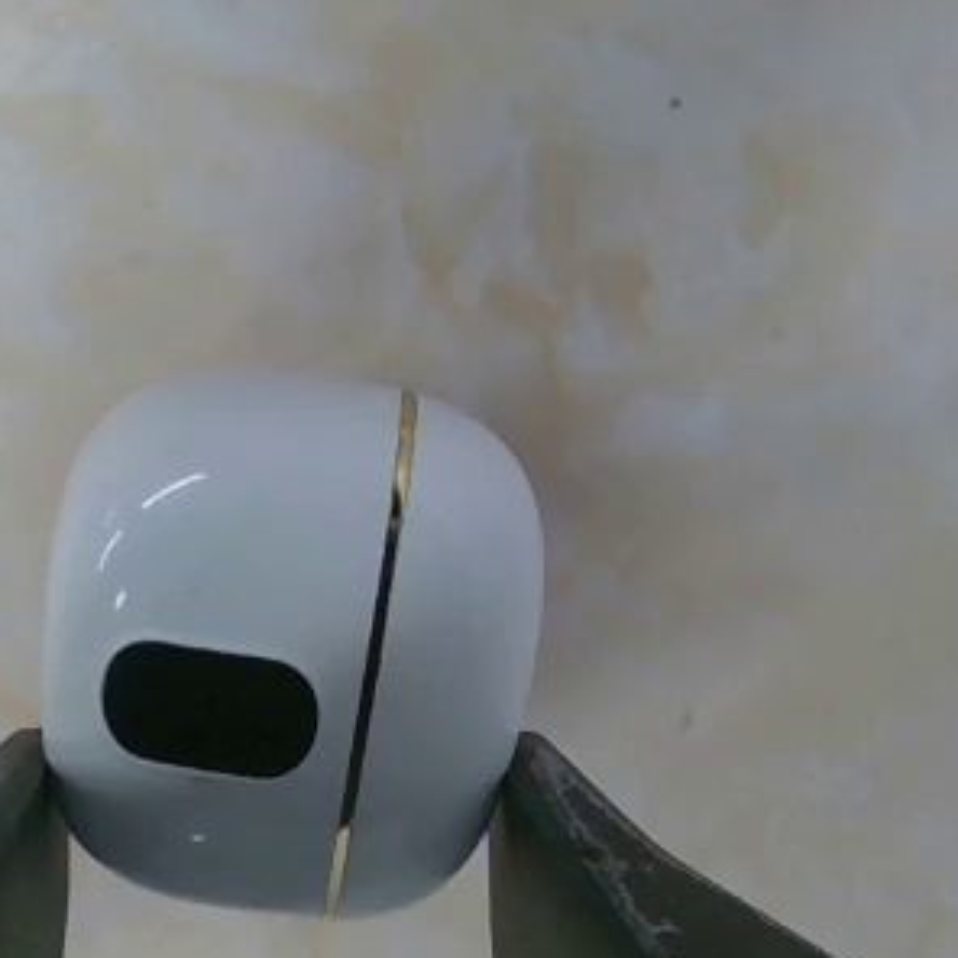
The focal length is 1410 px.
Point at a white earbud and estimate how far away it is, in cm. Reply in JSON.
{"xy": [299, 525], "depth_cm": 11.6}
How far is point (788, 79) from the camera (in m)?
0.147
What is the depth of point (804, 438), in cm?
16.2
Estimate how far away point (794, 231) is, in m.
0.153
